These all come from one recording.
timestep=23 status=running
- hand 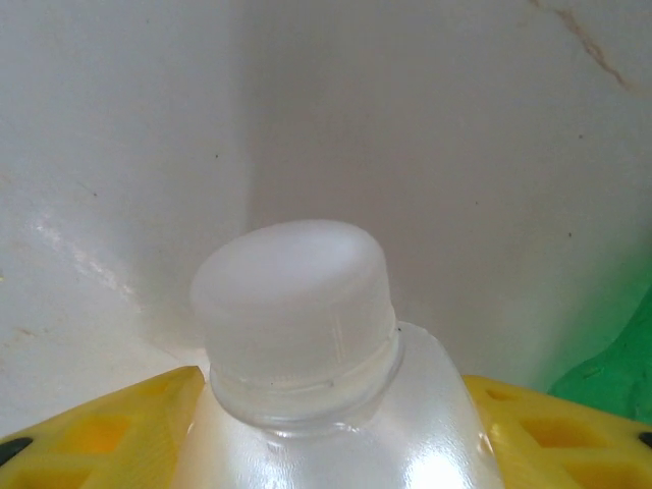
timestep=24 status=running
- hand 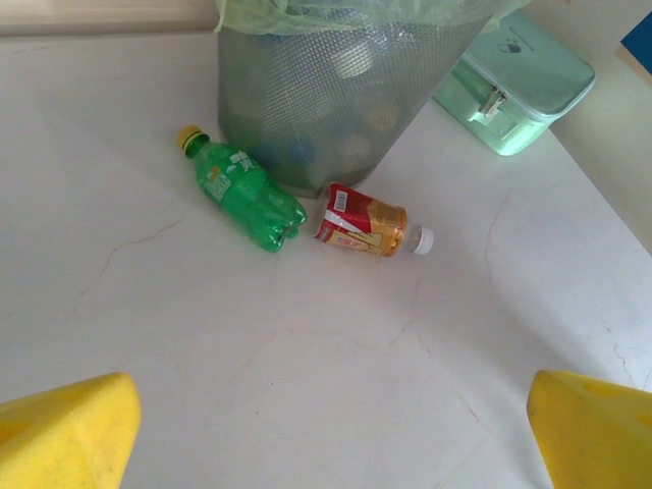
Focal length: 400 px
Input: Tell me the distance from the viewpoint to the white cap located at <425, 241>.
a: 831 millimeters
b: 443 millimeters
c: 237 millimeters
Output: b
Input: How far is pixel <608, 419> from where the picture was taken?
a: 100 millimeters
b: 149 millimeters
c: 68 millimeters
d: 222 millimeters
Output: c
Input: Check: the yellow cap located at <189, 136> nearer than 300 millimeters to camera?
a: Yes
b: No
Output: b
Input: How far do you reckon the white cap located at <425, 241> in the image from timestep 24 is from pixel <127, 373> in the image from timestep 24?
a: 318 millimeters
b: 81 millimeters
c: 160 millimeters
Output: a
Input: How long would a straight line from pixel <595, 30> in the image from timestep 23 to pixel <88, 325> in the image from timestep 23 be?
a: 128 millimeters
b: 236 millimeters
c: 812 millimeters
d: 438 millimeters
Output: a
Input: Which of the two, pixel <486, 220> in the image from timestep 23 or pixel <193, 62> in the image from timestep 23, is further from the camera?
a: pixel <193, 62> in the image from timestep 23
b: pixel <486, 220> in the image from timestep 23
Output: b
